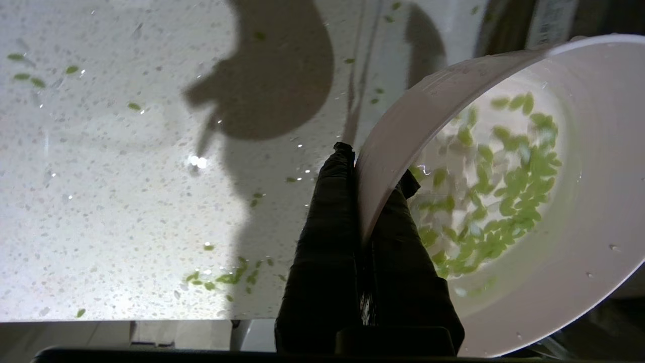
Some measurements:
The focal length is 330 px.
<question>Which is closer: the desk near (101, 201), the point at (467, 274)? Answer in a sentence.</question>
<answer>The nearer one is the point at (467, 274).</answer>
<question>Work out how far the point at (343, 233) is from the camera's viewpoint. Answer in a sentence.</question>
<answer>That's 0.092 metres.</answer>
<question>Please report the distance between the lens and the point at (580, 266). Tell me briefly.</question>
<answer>Depth: 0.151 metres.</answer>
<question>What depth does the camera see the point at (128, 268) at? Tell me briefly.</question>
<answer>About 0.280 metres.</answer>
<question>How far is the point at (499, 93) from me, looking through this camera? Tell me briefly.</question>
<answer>0.141 metres from the camera.</answer>
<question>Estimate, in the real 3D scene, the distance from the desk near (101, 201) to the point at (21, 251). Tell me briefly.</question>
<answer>0.069 metres or so.</answer>
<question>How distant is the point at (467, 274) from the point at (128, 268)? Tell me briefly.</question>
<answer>0.269 metres</answer>
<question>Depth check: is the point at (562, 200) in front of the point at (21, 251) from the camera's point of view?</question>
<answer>Yep</answer>
